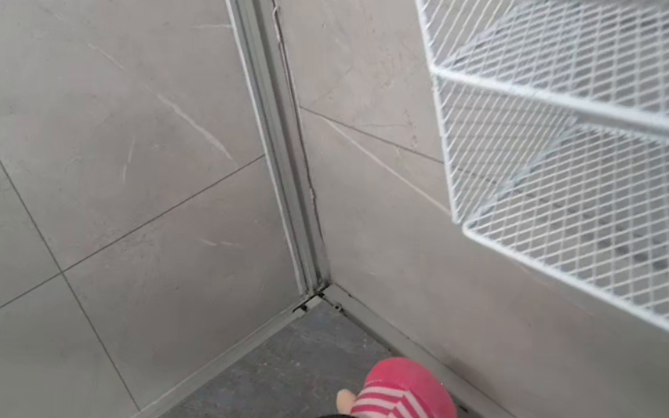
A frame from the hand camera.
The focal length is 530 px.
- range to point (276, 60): 22.2 inches.
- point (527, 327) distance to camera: 17.5 inches.
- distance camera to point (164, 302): 23.8 inches.
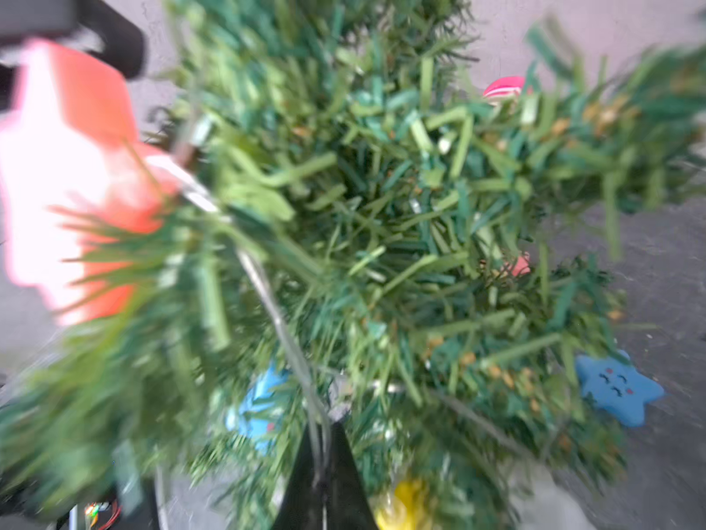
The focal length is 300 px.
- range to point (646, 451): 10.1 inches.
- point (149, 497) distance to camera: 12.9 inches.
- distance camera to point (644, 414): 10.6 inches.
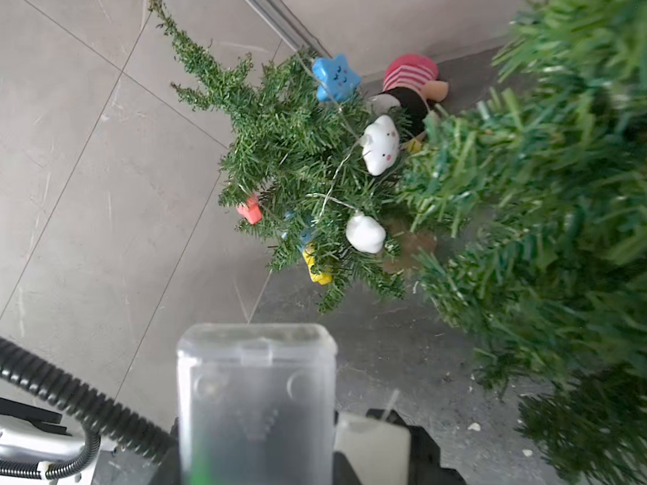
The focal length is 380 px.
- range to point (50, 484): 9.7 inches.
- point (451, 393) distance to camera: 18.9 inches.
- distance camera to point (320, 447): 2.9 inches.
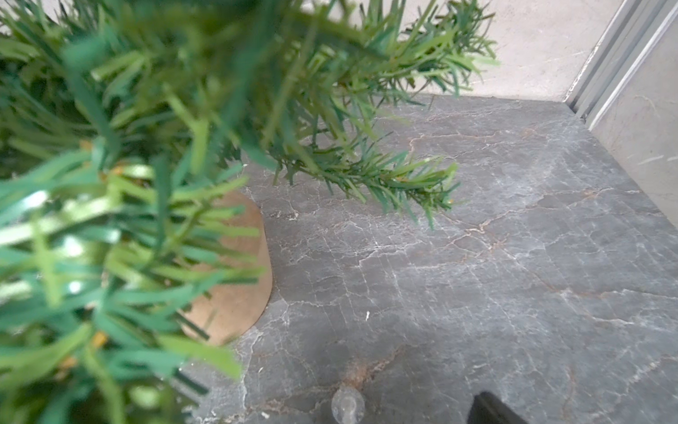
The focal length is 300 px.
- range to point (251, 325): 7.0 inches.
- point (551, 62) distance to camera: 15.5 inches.
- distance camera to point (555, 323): 7.6 inches.
